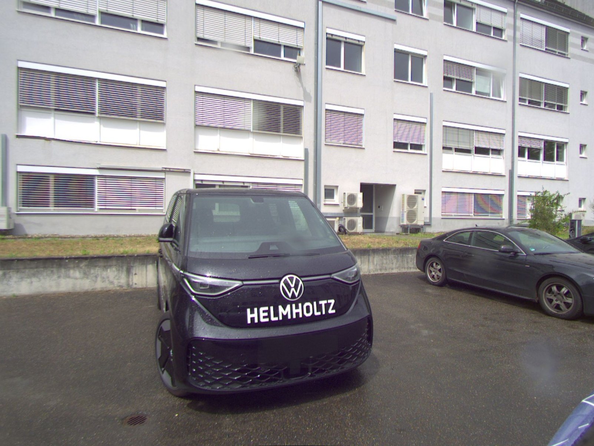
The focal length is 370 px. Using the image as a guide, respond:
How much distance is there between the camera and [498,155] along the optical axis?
19.1m

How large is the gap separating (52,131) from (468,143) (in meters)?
17.5

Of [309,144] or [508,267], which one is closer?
[508,267]

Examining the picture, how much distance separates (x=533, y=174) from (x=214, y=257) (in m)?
21.5

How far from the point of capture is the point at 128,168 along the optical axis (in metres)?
12.4

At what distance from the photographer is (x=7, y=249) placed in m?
8.18

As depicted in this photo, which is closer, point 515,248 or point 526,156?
point 515,248

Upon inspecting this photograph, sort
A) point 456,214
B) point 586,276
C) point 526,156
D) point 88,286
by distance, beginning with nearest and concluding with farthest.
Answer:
point 586,276
point 88,286
point 456,214
point 526,156

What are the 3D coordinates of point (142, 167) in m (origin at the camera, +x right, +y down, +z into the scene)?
(-5.26, -1.81, 12.51)

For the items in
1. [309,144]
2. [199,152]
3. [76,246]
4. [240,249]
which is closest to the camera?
[240,249]

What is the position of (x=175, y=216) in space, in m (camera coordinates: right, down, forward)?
(-1.93, -0.11, 5.88)

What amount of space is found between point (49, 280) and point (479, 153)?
18.7 meters

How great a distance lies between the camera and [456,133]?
1786cm

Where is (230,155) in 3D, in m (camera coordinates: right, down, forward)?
(-2.48, -2.43, 13.68)

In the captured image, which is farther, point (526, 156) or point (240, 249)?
point (526, 156)

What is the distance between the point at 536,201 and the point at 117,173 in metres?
18.6

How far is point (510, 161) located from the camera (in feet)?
62.9

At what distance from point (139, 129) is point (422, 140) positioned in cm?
1216

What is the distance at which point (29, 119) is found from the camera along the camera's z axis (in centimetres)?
1150

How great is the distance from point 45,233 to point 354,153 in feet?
38.0

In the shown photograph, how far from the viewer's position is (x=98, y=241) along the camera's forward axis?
10308 mm

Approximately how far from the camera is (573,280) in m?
5.71

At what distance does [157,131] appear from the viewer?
42.4 feet
